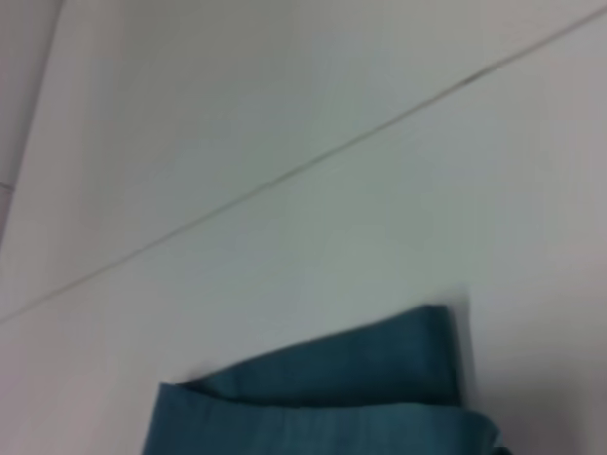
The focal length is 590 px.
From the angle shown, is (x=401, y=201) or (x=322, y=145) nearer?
(x=401, y=201)

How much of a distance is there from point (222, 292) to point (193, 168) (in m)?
0.142

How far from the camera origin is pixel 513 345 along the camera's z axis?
256 mm

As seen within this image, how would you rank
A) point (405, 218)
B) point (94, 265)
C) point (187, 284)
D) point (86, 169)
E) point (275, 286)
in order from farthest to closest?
point (86, 169) > point (94, 265) > point (187, 284) > point (275, 286) > point (405, 218)

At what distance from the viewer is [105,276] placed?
0.562 metres

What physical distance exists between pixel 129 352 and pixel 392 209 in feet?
0.879

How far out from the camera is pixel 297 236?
1.260 feet

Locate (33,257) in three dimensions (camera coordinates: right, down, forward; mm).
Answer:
(-324, 36, 716)

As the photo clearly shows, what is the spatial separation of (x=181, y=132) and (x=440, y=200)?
31.7cm

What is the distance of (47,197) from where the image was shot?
758 mm

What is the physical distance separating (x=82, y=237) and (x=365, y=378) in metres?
0.435

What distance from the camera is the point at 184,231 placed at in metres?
0.488

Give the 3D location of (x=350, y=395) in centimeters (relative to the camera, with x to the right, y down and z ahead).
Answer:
(2.4, 8.6, 30.1)

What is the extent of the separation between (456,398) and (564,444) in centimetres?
4.8

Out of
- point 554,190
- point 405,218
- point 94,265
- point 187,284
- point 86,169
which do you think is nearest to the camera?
point 554,190

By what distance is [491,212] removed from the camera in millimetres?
287

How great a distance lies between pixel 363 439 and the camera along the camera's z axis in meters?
0.273

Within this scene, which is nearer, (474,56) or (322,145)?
(474,56)

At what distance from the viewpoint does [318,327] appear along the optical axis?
1.118 feet

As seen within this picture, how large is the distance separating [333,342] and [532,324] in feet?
0.366

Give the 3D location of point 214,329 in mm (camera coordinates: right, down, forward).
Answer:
(-62, 71, 411)

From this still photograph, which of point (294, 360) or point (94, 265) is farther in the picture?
point (94, 265)

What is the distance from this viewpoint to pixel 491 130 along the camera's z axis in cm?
30.4
